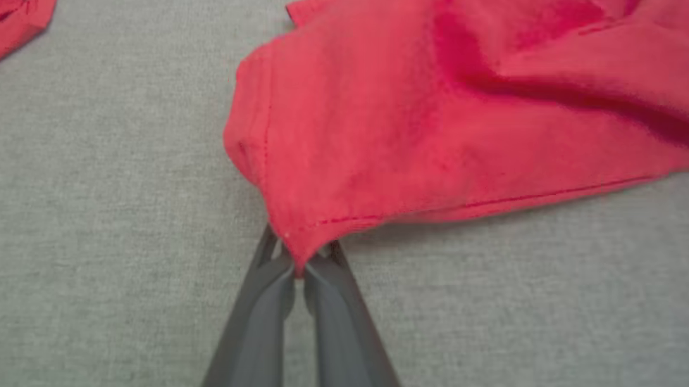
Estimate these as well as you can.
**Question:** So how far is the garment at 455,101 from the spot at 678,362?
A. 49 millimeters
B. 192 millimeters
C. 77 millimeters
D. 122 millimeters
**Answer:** D

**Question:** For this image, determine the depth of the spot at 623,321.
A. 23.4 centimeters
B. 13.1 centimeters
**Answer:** B

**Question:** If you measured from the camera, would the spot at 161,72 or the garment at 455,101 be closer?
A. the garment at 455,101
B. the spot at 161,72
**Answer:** A

